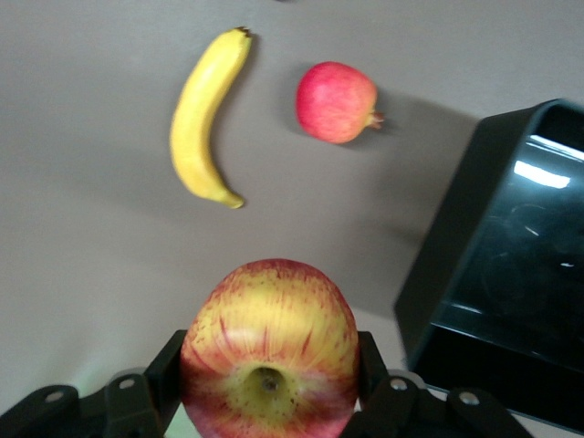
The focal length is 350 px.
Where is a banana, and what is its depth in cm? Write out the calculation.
Position in the image: (210, 81)
Edges: (205, 198), (213, 41)
Apparent span = sqrt((213 - 205)^2 + (198 - 41)^2) = 157 px
Actual span: about 16.4 cm
Distance from the camera = focal length * actual span / apparent span = 350 * 16.4 / 157 = 36.6 cm
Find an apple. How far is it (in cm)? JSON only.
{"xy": [270, 349], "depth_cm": 11.6}
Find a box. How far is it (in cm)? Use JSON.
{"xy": [489, 305], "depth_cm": 42.8}
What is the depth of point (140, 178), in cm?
44.1
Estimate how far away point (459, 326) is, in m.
0.440
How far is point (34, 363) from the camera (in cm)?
56.5
